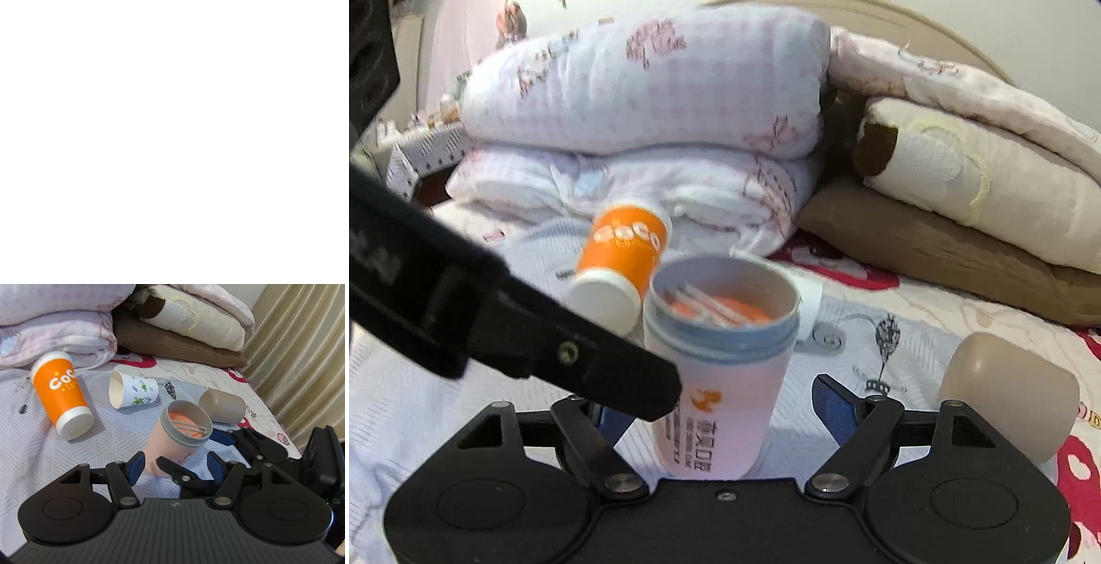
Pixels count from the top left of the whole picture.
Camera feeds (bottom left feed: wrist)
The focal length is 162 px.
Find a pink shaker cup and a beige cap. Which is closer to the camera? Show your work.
Pink shaker cup: at (172, 443), depth ≈ 17.1 cm
Beige cap: at (222, 409), depth ≈ 35.2 cm
Compare the depths: 17.1 < 35.2
Answer: pink shaker cup
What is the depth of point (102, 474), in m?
0.09
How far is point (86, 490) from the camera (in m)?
0.06
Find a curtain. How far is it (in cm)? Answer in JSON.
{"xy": [302, 359], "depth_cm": 72.6}
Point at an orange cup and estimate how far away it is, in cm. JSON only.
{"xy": [63, 396], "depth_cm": 18.3}
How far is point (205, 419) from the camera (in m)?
0.20
